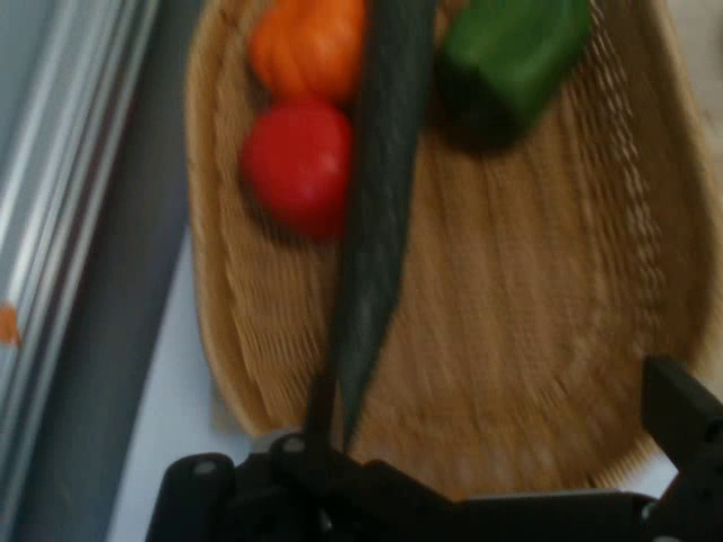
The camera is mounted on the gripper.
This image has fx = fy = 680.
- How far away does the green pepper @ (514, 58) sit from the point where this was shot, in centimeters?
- Roughly 37.0 cm
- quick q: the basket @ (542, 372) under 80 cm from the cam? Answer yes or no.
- Yes
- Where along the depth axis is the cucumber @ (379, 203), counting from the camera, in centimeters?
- Roughly 34.2 cm
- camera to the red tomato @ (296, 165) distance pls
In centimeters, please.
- Roughly 36.8 cm
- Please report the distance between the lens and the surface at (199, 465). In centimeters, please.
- Roughly 12.2 cm
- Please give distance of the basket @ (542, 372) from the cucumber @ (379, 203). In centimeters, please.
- Roughly 13.3 cm
